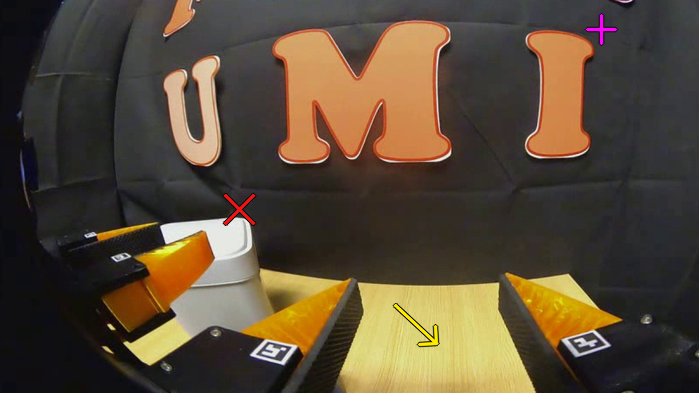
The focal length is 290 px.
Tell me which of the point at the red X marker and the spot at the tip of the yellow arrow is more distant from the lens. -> point at the red X marker
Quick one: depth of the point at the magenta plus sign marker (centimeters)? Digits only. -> 24.5
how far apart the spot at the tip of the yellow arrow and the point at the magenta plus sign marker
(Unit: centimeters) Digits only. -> 71.0
